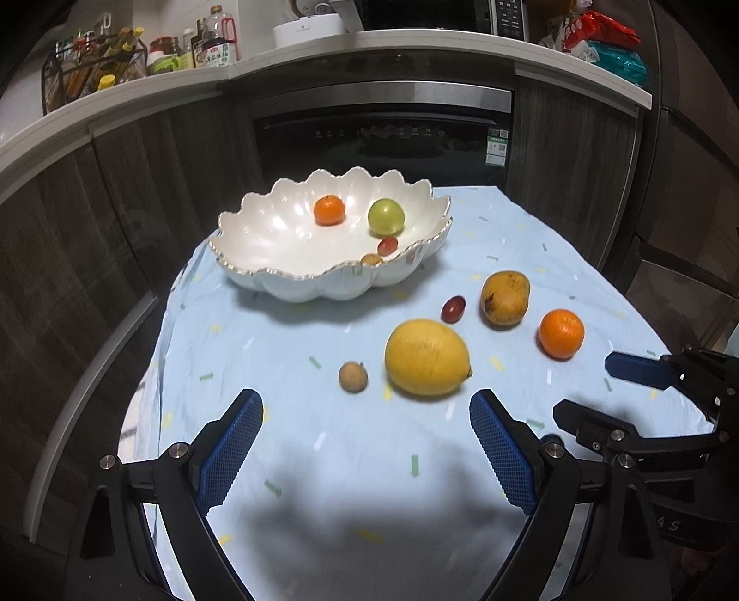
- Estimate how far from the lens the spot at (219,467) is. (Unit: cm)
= 6.8
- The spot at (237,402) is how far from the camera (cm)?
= 9.6
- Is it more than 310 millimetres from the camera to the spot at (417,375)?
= no
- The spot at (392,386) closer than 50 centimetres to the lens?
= yes
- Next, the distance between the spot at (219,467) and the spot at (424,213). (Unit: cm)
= 34.7
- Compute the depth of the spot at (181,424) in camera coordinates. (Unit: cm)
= 18.5
